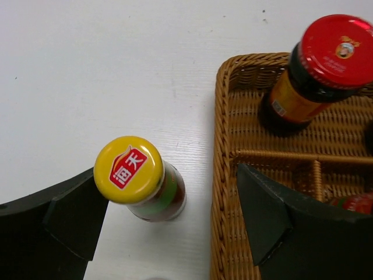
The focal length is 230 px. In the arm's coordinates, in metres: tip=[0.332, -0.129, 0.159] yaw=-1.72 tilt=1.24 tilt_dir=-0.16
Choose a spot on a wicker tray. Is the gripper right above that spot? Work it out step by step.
Wicker tray: pixel (224, 175)
Going straight down, the gripper lands at: (174, 170)
Error right in the image: about 0.049 m
Error up in the image: about 0.015 m (measured in the arm's xy plane; from this camera angle, the point appears below the landing spot)
Image right, in the arm's axes = (cos(yaw), sin(yaw)) = (cos(-1.72), sin(-1.72)) = (-0.149, -0.989)
Image up, in the arm's axes = (-sin(yaw), cos(yaw)) = (0.989, -0.149)
Move = error right * image right + error up * image up = 0.049 * (-0.149, -0.989) + 0.015 * (0.989, -0.149) = (0.008, -0.051) m
Goal = tip + move = (0.332, -0.129) + (0.008, -0.051) = (0.340, -0.180) m
Length of the move = sqrt(0.008^2 + (-0.051)^2) = 0.052 m
Lined up (within 0.02 m)? 0.052 >= 0.02, so no
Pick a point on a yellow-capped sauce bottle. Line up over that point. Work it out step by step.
Yellow-capped sauce bottle: pixel (129, 169)
Going straight down, the gripper lands at: (174, 170)
Error right in the image: about -0.020 m
Error up in the image: about -0.011 m
Image right, in the arm's axes = (cos(yaw), sin(yaw)) = (cos(-1.72), sin(-1.72)) = (-0.149, -0.989)
Image up, in the arm's axes = (-sin(yaw), cos(yaw)) = (0.989, -0.149)
Move = error right * image right + error up * image up = -0.020 * (-0.149, -0.989) + (-0.011) * (0.989, -0.149) = (-0.008, 0.021) m
Goal = tip + move = (0.332, -0.129) + (-0.008, 0.021) = (0.324, -0.108) m
Length of the move = sqrt((-0.008)^2 + 0.021^2) = 0.022 m
Lined up before moving (within 0.02 m)? 0.022 >= 0.02, so no
